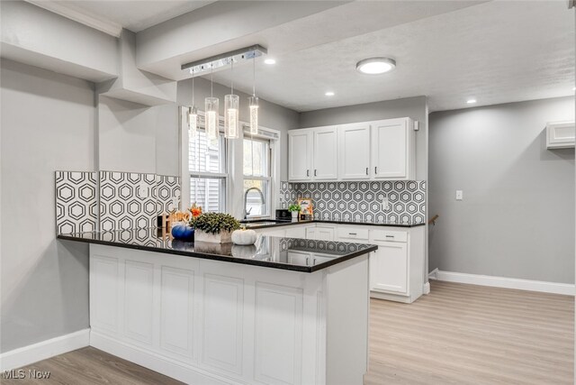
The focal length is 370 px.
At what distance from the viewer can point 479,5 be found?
2.56 meters

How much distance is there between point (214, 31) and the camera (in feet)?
7.98

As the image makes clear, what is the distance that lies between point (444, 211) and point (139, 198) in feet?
14.3

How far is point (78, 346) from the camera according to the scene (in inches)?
116

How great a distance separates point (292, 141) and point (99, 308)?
11.2ft

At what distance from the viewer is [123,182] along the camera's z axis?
10.5 ft

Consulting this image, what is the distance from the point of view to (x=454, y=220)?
18.2ft

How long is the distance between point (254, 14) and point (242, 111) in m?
2.40

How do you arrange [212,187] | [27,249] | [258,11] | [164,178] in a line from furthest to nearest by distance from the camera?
[212,187], [164,178], [27,249], [258,11]

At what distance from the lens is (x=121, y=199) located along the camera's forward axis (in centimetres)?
318

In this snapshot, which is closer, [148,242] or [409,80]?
[148,242]

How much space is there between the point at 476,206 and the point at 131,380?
4.87 metres

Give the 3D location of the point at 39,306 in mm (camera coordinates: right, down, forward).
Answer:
(-1850, 843, 2773)

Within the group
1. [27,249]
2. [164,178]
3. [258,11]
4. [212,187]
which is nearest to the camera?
[258,11]

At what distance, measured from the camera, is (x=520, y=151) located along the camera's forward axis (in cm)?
509

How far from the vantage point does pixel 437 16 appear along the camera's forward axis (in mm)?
2703

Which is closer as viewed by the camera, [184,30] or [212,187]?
[184,30]

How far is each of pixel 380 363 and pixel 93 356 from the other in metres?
2.16

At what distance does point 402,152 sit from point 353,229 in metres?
1.14

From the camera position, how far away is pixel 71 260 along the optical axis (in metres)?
2.95

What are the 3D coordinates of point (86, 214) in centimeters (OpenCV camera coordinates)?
(-163, 18, 303)

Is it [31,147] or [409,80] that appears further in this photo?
[409,80]

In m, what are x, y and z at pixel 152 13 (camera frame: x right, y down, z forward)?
(-0.95, -1.25, 2.62)
